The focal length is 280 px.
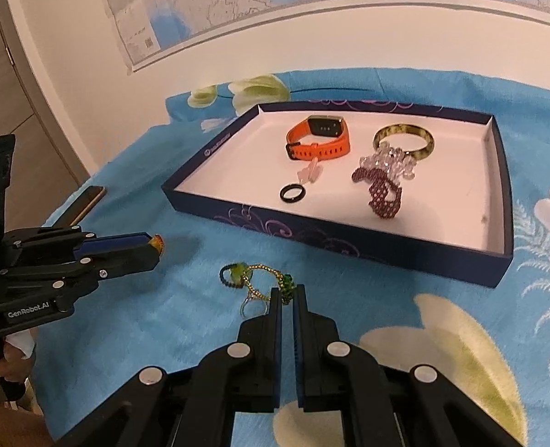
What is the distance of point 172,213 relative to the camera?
11.35 inches

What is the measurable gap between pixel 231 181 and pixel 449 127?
0.241 m

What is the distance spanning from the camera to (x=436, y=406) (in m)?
0.051

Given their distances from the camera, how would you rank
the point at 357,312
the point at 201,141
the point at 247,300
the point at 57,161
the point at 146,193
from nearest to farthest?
the point at 357,312
the point at 247,300
the point at 146,193
the point at 201,141
the point at 57,161

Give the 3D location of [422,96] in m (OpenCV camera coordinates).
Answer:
(0.189, -0.165, 0.300)

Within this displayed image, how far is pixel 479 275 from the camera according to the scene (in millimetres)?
130

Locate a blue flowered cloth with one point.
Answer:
[535,322]

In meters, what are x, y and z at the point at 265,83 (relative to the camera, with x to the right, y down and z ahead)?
(-0.017, -0.232, 0.424)

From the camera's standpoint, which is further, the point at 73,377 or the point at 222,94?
the point at 222,94

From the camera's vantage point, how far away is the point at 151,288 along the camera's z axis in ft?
0.710

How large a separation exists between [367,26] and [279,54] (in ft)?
0.502

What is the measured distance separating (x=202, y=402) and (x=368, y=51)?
41.3 cm

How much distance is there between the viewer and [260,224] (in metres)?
0.214

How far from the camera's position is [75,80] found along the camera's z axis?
758 millimetres

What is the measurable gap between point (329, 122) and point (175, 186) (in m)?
0.178

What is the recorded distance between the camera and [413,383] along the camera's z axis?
0.061 metres

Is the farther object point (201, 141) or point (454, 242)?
point (201, 141)

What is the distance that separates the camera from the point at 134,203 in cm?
33.3

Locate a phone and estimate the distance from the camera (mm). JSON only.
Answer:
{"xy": [89, 198], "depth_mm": 384}
